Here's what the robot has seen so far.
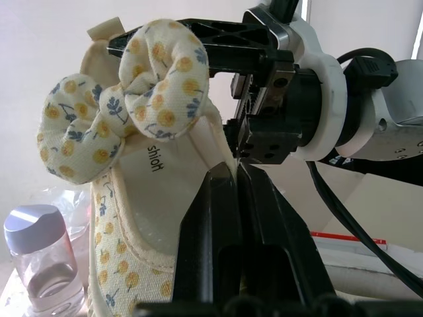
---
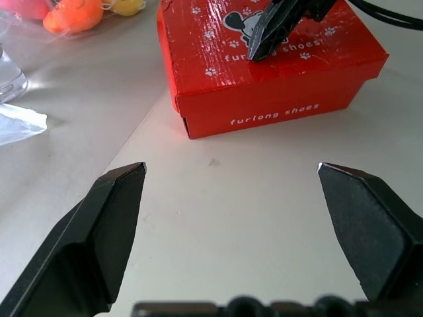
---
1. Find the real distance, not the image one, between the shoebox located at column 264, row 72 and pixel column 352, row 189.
16.4cm
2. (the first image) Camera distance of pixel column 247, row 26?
11.5cm
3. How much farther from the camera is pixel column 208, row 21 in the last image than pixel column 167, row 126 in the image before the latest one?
18.0cm
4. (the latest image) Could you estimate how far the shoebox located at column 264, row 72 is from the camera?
22.0cm
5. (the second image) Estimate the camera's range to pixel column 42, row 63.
32.6cm
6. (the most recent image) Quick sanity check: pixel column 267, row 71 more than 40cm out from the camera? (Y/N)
N
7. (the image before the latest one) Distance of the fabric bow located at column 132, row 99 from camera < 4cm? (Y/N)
N
